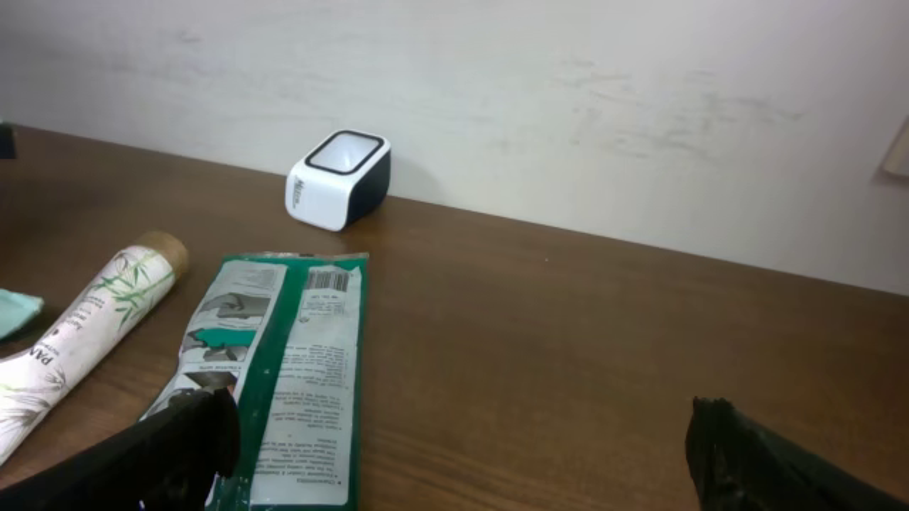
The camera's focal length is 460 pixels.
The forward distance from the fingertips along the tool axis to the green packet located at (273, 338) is 8 inches.
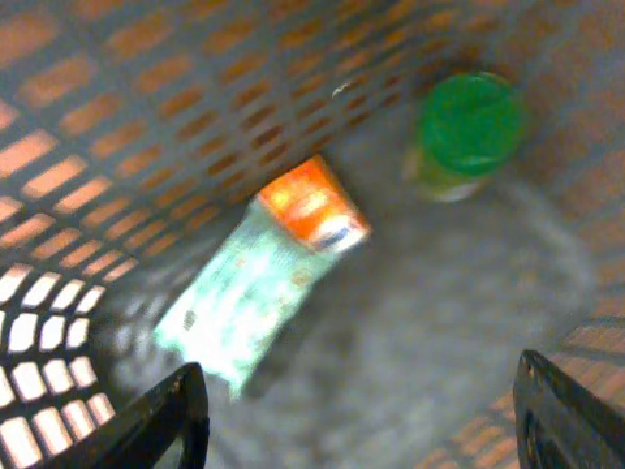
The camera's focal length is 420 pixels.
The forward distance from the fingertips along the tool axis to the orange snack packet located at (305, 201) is 9 inches.
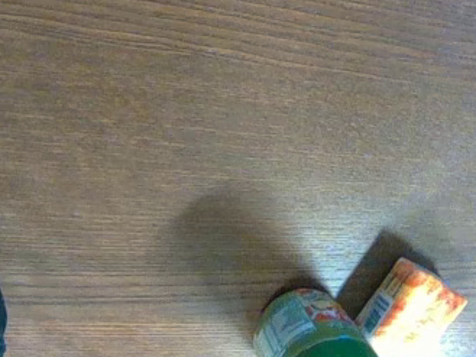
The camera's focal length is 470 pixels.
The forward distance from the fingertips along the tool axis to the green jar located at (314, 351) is 4 inches.
